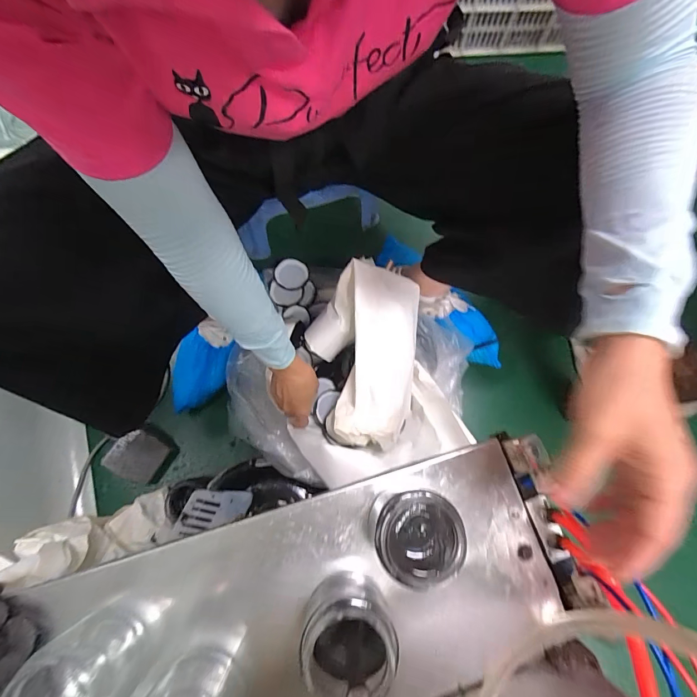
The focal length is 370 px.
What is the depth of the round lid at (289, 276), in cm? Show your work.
Edges: (273, 274), (309, 274)
Physical span ≈ 6.9 cm
Span in the image = 309 - 273 = 36 px
Depth = focal length · physical span / span in the image = 370 · 6.9 / 36 = 70.9 cm
